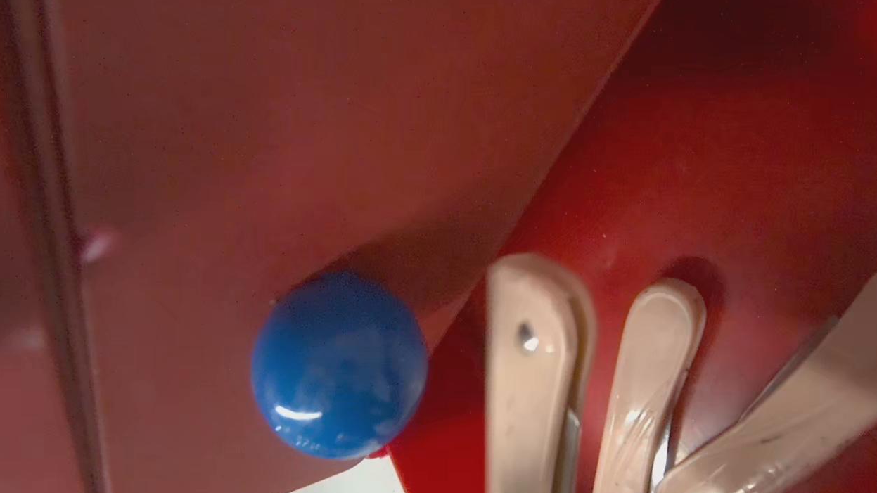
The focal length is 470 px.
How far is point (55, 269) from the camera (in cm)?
6.0
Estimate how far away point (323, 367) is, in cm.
7.7
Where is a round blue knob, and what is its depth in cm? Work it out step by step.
Pixel: (338, 356)
Edge pixels: (265, 325), (414, 410)
Apparent span = sqrt((414 - 265)**2 + (410 - 325)**2) = 172 px
Physical span ~ 2.9 cm
Depth = focal length * physical span / apparent span = 470 * 2.9 / 172 = 7.9 cm
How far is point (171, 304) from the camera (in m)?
0.071
